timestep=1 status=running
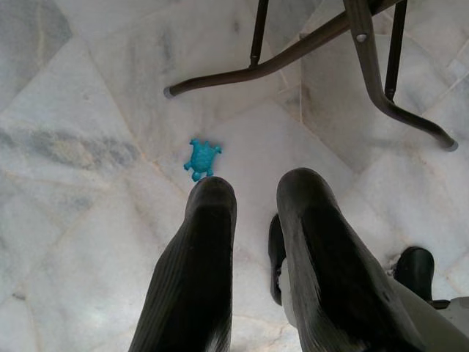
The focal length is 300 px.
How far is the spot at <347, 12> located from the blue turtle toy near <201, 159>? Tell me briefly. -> roughly 42.0 centimeters
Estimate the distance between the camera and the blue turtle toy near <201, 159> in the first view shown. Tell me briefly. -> It's about 66.1 centimeters away.
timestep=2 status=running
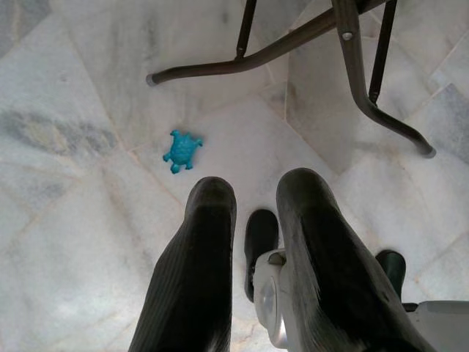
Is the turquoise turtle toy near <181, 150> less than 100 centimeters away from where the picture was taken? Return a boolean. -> true
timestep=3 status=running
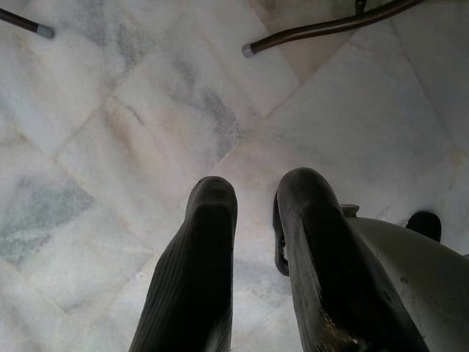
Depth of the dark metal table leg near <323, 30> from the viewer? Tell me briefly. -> It's roughly 57.4 centimeters from the lens.
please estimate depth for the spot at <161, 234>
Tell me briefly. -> Around 68.0 centimeters.
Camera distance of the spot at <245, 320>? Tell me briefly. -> It's roughly 67.9 centimeters from the lens.
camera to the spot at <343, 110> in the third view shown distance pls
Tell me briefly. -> Roughly 64.7 centimeters.
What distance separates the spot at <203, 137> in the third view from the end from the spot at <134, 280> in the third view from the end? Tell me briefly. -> That's roughly 34.7 centimeters.
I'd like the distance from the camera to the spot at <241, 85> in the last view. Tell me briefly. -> It's about 65.4 centimeters away.
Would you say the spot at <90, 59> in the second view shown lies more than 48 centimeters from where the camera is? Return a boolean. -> true
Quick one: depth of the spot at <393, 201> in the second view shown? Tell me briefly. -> About 65.2 centimeters from the camera.
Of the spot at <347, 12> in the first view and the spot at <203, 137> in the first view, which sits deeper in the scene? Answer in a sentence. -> I'd go with the spot at <203, 137> in the first view.
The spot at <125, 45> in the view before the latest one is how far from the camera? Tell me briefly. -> Looks like 66.6 centimeters.
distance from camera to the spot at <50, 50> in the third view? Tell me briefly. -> It's 67.3 centimeters away.
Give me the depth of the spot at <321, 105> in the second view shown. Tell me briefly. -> That's 65.4 centimeters.
